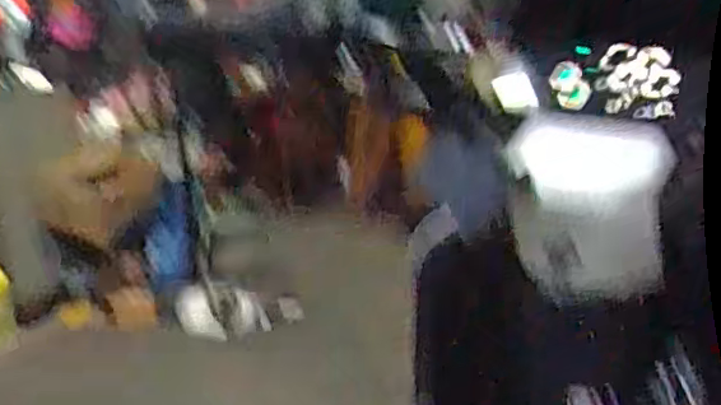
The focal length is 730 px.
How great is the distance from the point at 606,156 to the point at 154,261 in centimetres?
257.0

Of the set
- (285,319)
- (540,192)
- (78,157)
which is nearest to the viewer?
(540,192)

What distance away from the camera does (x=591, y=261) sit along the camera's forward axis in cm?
47.2

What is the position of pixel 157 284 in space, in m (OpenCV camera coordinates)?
(-0.796, 0.322, 2.848)

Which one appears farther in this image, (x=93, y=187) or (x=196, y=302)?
(x=196, y=302)

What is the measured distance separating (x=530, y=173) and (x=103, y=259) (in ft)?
8.536

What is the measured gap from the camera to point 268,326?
2.740 m

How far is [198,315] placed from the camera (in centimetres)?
277.8

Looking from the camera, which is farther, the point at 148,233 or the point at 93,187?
the point at 148,233

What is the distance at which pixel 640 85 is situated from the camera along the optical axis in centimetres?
51.4

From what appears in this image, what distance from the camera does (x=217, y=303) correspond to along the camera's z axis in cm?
276.4

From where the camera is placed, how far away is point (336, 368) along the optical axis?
2.396 meters

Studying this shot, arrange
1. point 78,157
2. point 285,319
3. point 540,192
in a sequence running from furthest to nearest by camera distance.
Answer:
point 285,319
point 78,157
point 540,192

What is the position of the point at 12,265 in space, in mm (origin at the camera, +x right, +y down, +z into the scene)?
(-1287, 233, 2686)

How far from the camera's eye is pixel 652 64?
1.694ft

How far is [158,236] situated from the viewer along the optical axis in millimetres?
2815

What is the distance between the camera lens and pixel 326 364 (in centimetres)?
243.5

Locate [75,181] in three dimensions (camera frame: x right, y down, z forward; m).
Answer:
(-0.971, -0.072, 2.480)

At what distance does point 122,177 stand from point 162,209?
19.6cm

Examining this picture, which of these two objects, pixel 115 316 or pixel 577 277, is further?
pixel 115 316

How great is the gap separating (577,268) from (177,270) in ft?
8.371

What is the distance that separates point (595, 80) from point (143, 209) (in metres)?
2.503

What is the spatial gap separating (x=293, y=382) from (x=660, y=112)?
2066mm
